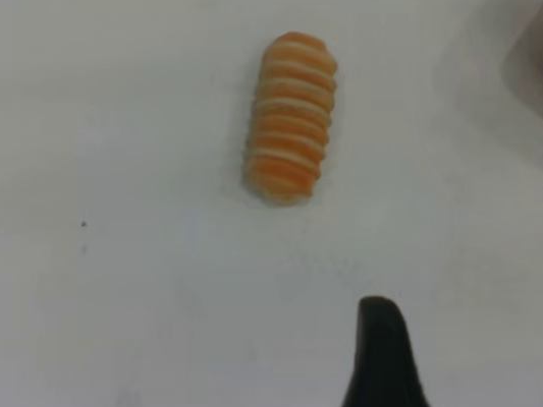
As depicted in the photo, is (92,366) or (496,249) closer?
(92,366)

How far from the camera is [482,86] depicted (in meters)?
0.548

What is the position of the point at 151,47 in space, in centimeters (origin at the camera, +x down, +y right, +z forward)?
(-13.4, -10.3, 53.7)

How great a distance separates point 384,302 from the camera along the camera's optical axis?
466 millimetres

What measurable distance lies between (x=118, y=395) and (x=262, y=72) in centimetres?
26.8

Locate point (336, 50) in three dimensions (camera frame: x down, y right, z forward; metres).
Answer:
(-0.136, 0.058, 0.551)

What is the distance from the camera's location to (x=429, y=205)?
1.642 feet

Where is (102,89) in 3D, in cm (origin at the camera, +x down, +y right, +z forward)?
(-9.5, -13.9, 51.8)

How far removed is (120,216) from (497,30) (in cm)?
37.6

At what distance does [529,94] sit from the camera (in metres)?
0.549

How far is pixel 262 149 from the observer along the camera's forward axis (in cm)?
46.9

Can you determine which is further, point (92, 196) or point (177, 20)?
point (177, 20)

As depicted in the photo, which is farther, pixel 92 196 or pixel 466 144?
pixel 466 144

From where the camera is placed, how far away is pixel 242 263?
470 millimetres

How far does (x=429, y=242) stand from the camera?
19.20 inches

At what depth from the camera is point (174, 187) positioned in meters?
0.490

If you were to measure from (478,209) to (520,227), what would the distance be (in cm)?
3.5

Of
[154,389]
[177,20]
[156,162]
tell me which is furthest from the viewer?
[177,20]

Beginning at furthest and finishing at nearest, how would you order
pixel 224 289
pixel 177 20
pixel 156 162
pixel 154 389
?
pixel 177 20 > pixel 156 162 > pixel 224 289 > pixel 154 389

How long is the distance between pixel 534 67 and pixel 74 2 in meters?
0.410

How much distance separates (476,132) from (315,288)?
0.650ft

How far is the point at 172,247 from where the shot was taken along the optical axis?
18.53 inches

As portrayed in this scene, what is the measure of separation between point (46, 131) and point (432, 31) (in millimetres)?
346
